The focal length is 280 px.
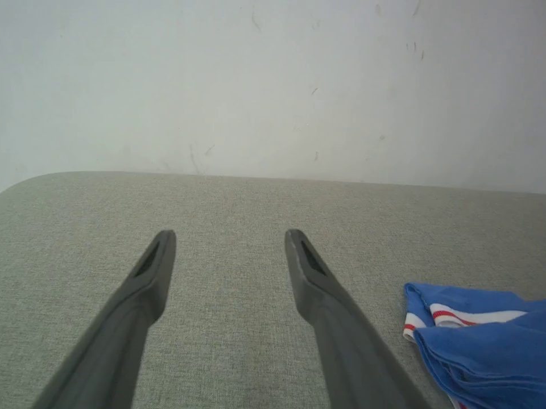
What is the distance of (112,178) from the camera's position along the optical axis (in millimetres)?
434

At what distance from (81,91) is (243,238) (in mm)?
462

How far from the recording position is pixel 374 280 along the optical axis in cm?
27.7

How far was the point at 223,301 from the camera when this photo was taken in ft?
0.782

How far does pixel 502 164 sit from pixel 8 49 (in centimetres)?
102.1

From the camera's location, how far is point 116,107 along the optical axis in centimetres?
51.9

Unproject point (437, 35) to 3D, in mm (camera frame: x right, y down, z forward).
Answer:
(283, -293, 501)

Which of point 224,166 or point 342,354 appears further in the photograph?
point 224,166

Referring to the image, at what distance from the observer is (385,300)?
10.18 inches

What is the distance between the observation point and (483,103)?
0.573 metres

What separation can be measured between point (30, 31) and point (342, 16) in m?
0.548

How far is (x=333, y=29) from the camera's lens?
0.483m

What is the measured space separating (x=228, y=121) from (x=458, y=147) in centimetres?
47.8

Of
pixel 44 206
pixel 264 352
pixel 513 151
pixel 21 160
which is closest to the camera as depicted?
pixel 264 352

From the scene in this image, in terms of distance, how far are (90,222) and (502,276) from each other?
0.452m

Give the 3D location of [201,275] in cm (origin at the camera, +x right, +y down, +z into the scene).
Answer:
(-6.7, 6.7, 26.0)

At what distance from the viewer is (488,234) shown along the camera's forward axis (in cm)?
36.8

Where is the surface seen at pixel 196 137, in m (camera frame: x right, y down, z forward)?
(-0.159, -0.139, 0.566)

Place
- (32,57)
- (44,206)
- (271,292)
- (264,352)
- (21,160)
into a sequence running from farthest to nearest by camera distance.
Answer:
1. (21,160)
2. (32,57)
3. (44,206)
4. (271,292)
5. (264,352)

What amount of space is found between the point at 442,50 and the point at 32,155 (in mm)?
847

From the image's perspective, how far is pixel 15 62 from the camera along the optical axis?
1.498 feet

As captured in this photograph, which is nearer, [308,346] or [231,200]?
[308,346]

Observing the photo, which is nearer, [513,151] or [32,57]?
[32,57]
